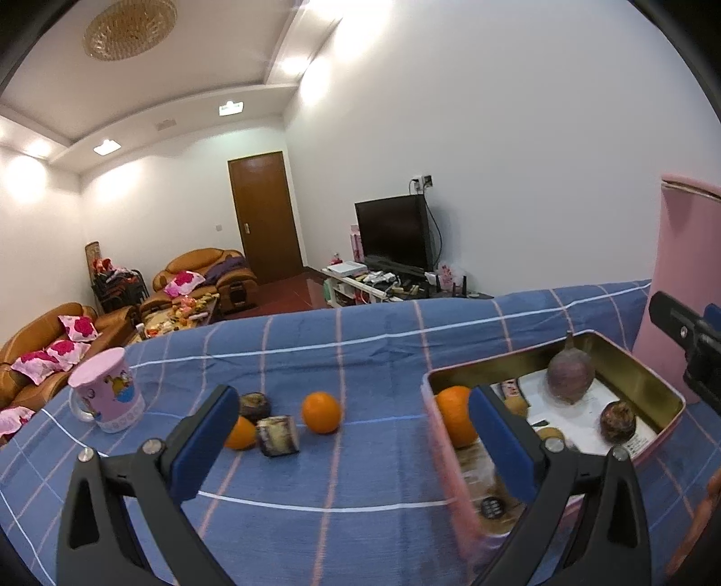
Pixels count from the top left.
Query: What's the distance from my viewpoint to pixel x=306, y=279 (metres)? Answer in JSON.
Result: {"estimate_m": 4.20}
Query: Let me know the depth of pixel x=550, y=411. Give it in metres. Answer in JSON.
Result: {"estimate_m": 0.19}
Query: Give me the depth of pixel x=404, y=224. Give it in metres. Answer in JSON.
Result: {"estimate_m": 1.57}
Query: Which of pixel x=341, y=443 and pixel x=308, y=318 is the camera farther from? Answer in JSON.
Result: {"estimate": "pixel x=308, y=318"}
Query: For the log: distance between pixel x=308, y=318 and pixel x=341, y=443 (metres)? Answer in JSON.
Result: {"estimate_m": 0.16}
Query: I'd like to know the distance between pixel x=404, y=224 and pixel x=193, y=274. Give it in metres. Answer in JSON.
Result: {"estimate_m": 2.74}
